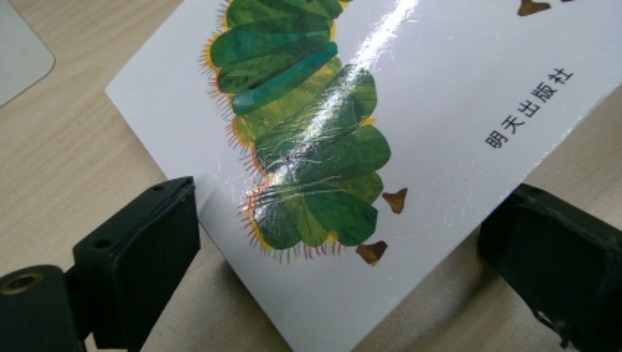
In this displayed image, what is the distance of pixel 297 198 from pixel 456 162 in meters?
0.04

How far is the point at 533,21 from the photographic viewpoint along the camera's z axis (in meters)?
0.07

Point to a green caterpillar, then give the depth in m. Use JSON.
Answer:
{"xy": [352, 159], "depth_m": 0.081}

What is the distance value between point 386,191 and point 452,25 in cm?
4.5

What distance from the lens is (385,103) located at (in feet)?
0.27

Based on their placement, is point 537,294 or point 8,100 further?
point 8,100

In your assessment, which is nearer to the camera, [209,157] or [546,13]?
[546,13]

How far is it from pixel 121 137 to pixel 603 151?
0.600ft

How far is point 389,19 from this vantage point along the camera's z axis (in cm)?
8.5

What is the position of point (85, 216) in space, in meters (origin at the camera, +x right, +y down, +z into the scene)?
(-0.087, 0.015, 0.122)

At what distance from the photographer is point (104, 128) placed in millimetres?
138

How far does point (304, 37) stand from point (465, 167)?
6.3cm

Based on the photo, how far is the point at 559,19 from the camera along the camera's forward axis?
7.7 cm

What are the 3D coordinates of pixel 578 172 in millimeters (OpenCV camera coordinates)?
(89, -1, 105)

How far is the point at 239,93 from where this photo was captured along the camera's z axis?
96mm

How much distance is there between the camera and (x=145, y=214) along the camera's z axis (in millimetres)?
69

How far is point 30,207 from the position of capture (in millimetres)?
127

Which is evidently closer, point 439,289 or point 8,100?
point 439,289
